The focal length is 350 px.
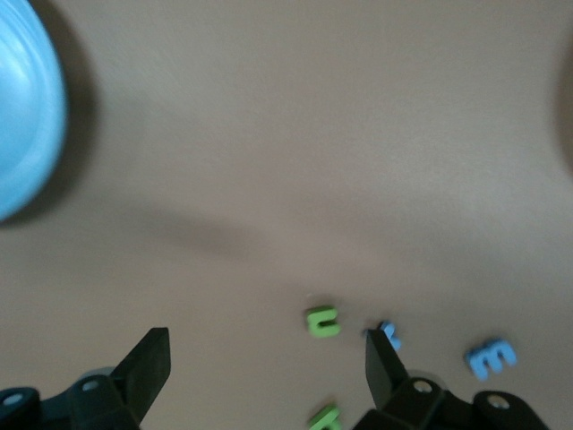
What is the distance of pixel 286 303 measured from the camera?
0.958 ft

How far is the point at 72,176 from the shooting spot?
26.7 centimetres

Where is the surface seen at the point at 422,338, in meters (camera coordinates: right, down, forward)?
(0.116, 0.104, 0.301)

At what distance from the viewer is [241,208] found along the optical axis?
0.275m

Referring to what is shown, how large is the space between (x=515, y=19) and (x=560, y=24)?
0.033 metres

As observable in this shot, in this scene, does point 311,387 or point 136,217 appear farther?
point 311,387

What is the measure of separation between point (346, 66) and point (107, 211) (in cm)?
21.6

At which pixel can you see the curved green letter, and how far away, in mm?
(322, 319), 290 mm

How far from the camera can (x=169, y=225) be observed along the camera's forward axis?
0.277 meters

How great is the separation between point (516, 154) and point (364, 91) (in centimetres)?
13.0

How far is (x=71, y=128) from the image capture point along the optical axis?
0.259 m

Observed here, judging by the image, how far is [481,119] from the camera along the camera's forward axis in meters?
0.265

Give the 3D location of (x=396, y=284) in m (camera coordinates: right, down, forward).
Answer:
(0.090, 0.055, 0.291)

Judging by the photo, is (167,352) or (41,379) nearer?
(167,352)

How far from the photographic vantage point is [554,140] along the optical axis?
26.9cm

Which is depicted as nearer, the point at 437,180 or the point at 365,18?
the point at 365,18

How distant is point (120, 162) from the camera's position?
0.873ft

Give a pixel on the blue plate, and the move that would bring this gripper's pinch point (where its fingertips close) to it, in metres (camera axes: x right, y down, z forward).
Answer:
(22, 117), offset (-0.184, -0.136, 0.087)

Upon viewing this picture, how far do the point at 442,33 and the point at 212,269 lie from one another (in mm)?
251
